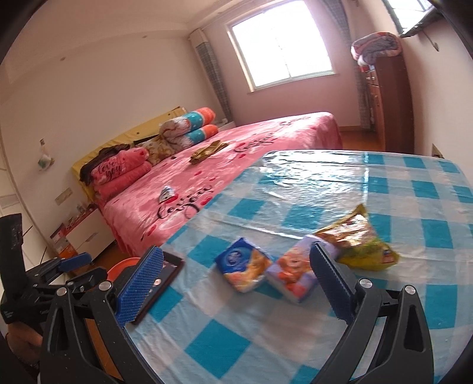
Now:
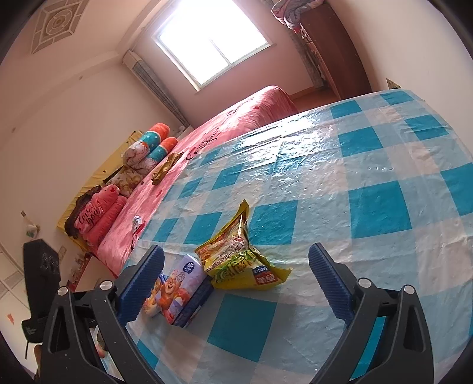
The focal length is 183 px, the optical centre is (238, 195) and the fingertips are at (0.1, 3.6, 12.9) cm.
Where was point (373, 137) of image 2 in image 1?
[434, 190]
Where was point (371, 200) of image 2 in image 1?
[433, 227]
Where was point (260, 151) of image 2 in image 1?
[348, 170]
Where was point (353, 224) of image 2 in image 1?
[425, 238]
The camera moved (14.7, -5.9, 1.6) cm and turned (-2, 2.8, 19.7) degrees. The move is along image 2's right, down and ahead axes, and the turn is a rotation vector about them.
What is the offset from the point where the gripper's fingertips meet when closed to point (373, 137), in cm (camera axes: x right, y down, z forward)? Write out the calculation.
In image 1: (434, 190)
Lens distortion: too large to triangulate
Depth ≈ 18.1 cm
Right of the camera ≈ 17.7 cm
Down from the camera ≈ -7.7 cm
From the fingertips = (right, down, depth) - fingertips = (17.7, -7.7, 18.1) - (0.1, 3.6, 12.9) = (17.6, -11.3, 5.2) cm
Between the fingers? no
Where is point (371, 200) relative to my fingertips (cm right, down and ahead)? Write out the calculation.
In image 1: (433, 227)
Lens distortion: too large to triangulate
Depth ≈ 13.7 cm
Right of the camera ≈ 12.4 cm
Down from the camera ≈ 0.4 cm
From the fingertips = (right, down, depth) - fingertips = (12.4, 0.4, 13.7) - (0.1, 3.6, 12.9) = (12.3, -3.2, 0.8) cm
Between the fingers? no
